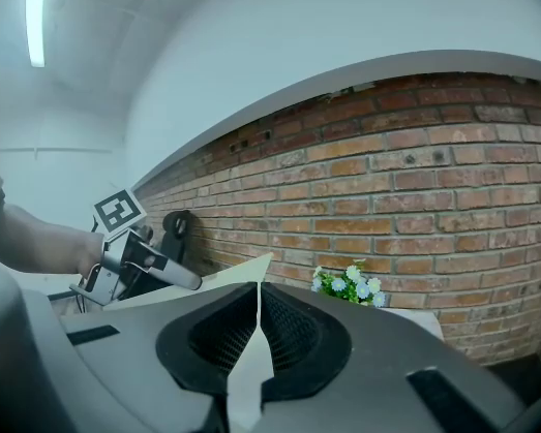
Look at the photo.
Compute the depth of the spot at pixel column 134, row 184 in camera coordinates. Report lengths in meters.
Somewhere near 1.326 meters.
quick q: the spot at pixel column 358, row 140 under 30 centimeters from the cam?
no
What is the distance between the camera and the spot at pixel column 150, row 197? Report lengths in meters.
The camera is 1.395 meters from the spot at pixel column 150, row 197.
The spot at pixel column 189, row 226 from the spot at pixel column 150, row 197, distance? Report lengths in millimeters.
It's about 952 millimeters.
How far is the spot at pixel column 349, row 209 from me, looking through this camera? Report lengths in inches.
17.2 inches or so.
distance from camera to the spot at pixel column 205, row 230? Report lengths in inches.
About 33.3 inches.
